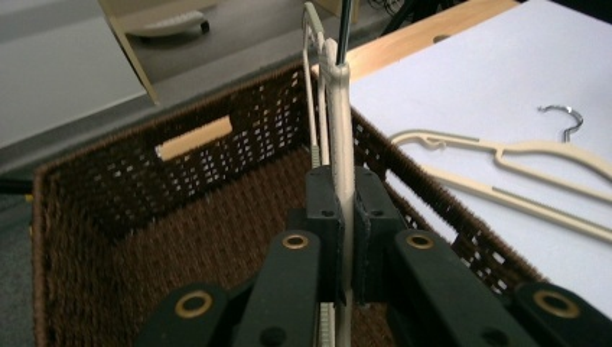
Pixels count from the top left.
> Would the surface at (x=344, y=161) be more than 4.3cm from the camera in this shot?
yes
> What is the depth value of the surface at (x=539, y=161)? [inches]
15.3in.
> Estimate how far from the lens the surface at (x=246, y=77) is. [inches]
The surface at (x=246, y=77) sits about 60.5in away.
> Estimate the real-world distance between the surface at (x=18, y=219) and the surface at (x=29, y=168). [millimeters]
Estimated: 248mm.
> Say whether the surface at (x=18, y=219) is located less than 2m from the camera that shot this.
yes
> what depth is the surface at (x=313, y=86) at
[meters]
0.327m, roughly.
